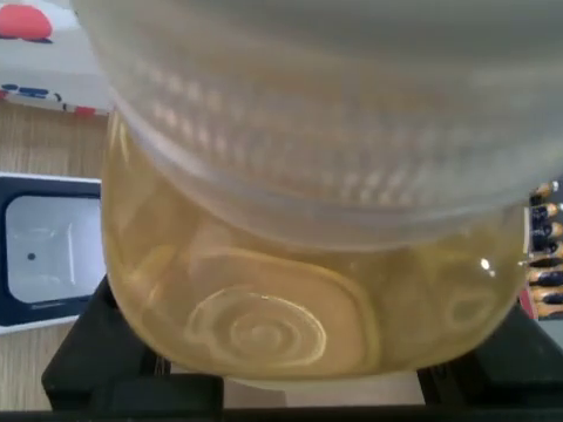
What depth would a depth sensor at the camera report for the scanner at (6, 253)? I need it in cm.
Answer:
roughly 20.5cm
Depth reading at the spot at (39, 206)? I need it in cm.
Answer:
roughly 22.7cm
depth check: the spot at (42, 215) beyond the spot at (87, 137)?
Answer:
no
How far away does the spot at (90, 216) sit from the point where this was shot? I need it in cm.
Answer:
roughly 25.2cm
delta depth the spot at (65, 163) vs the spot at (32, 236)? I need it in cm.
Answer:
roughly 9.2cm
